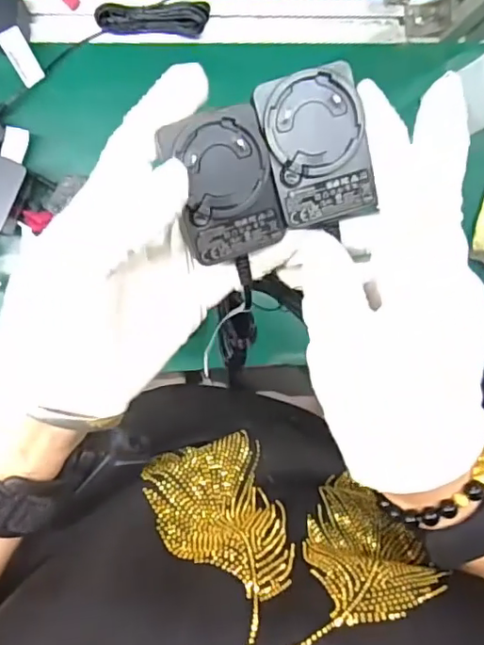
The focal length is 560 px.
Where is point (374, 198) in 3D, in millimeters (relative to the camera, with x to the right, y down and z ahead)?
(54, -51, 229)

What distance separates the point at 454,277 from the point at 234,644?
0.15 m

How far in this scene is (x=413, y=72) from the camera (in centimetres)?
53.4

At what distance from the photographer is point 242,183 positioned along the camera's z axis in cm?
22.6

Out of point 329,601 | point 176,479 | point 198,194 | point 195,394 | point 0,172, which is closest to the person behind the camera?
point 329,601

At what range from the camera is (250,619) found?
0.18 m

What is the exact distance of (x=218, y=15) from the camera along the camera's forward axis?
1.715 feet

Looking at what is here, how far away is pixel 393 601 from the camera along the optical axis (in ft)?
0.67

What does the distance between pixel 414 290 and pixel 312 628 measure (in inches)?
5.07

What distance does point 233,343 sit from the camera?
34.5 centimetres

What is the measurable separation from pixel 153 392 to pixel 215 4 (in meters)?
0.36

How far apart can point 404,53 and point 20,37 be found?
34.1 centimetres

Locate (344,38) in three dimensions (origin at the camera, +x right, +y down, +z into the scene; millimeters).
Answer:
(96, -267, 526)

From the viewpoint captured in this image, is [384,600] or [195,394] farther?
[195,394]

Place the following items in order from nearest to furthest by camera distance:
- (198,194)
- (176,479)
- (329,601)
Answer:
(329,601) < (198,194) < (176,479)

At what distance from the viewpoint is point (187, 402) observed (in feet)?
1.69

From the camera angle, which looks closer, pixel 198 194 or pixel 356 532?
pixel 198 194

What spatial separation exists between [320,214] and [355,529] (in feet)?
0.51

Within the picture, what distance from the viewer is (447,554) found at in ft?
0.76

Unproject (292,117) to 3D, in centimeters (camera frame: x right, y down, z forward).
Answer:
(2.0, -8.0, 21.8)

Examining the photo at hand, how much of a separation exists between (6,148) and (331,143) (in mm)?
346

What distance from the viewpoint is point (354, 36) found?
20.63 inches

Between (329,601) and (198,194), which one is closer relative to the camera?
(329,601)
